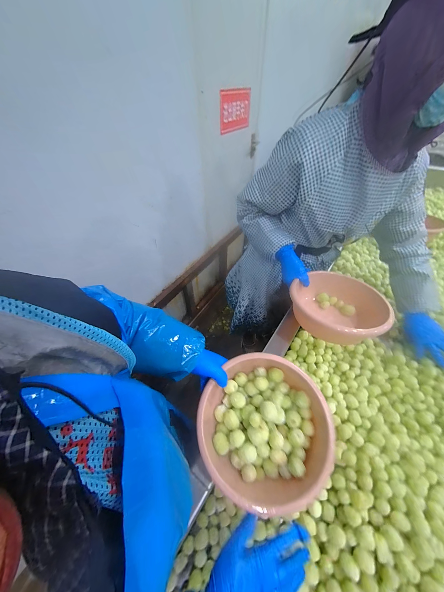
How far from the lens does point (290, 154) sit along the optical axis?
1.533ft

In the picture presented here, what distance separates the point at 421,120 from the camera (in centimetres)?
37.5

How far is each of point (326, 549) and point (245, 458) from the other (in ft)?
0.876

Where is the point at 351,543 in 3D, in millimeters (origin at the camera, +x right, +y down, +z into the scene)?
(252, 482, 385)

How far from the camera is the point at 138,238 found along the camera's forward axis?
107.7 centimetres

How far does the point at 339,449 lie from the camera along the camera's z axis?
47.9 cm

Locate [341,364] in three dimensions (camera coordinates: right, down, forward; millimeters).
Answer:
(391, 223, 646)

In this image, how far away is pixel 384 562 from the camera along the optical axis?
0.363 metres

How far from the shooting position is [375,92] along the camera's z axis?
15.82 inches

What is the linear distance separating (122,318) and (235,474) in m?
0.357

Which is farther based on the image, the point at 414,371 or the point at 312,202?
the point at 414,371

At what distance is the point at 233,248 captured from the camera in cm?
195.3

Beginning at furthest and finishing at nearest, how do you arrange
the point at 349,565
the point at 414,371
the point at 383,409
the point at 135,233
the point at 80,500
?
the point at 135,233 > the point at 414,371 > the point at 383,409 > the point at 349,565 > the point at 80,500

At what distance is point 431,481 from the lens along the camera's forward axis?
451 millimetres

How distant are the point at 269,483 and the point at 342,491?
8.81 inches

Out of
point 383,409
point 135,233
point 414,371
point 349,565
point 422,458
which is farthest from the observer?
point 135,233

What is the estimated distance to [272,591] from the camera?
29.6 cm

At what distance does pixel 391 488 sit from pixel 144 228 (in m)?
1.298

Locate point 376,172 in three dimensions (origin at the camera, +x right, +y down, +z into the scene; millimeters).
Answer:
(345, -276, 443)

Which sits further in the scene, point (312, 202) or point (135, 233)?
point (135, 233)

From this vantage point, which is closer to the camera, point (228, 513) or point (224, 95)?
point (228, 513)

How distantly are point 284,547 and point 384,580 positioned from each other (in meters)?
0.229

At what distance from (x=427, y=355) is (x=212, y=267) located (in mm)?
1383
